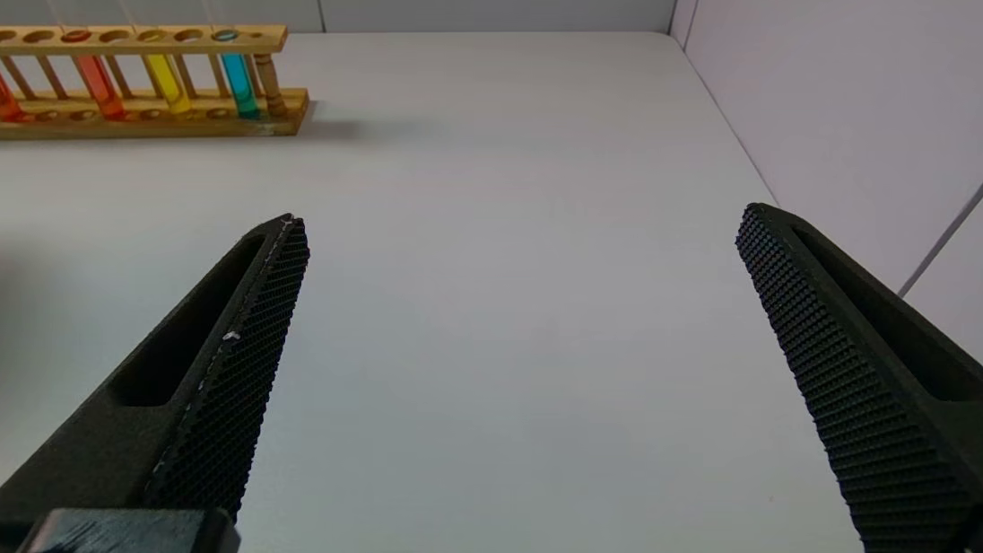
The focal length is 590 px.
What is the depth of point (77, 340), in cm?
30.5
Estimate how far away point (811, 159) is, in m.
0.433
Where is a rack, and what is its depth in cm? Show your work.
Pixel: (98, 122)
Opposite edges: (105, 25), (105, 139)
Size in pixels = 139 - 25 = 114 px
Real size: about 9.4 cm
Distance = focal length * real size / size in pixels = 590 * 9.4 / 114 = 48.6 cm
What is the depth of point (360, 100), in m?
0.594
